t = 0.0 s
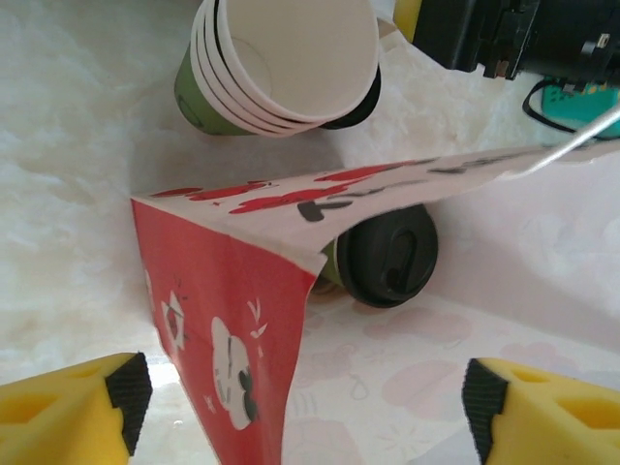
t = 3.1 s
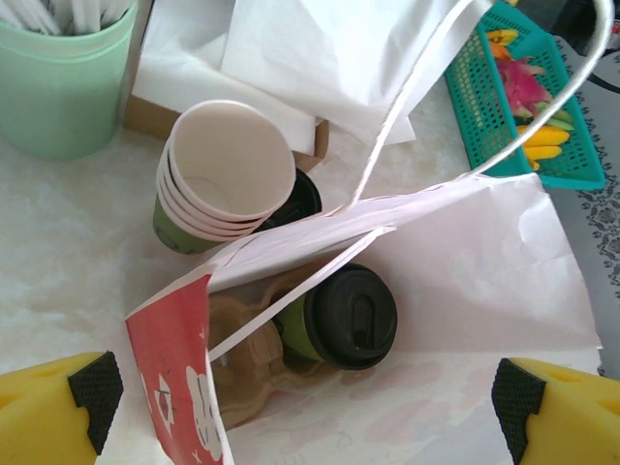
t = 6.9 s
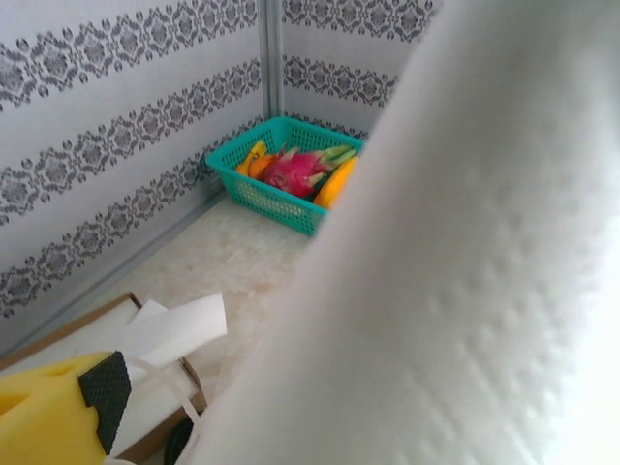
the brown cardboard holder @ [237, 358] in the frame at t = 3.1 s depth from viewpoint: 34 cm
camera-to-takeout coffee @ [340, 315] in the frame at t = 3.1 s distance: 30 cm
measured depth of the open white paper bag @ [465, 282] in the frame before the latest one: 28 cm
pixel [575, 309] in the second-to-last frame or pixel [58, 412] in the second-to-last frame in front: Pixel [58, 412] in the second-to-last frame
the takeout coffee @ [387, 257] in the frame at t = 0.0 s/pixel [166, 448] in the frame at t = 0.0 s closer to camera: The takeout coffee @ [387, 257] in the frame at t = 0.0 s
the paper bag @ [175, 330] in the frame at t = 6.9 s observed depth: 50 cm
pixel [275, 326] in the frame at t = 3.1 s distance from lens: 36 cm
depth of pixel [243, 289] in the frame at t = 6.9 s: 65 cm
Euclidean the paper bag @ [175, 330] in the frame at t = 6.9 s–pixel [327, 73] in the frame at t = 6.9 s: 62 cm
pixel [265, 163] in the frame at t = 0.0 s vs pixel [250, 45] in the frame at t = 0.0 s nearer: Pixel [250, 45] in the frame at t = 0.0 s
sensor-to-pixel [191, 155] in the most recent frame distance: 77 cm
